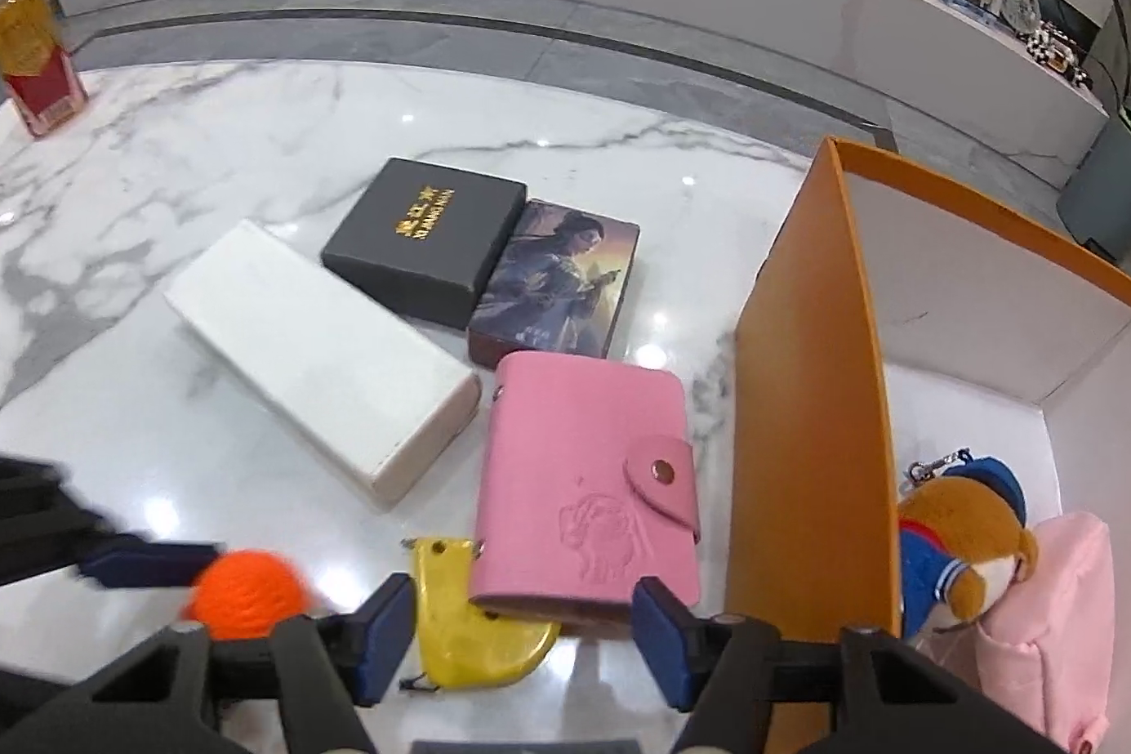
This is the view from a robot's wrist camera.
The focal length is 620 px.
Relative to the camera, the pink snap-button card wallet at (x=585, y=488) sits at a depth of 0.209 metres.
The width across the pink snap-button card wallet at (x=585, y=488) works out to 0.078 metres.
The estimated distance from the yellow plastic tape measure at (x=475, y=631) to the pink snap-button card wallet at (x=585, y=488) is 0.062 metres.
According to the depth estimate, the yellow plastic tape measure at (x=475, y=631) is 0.203 metres from the camera.
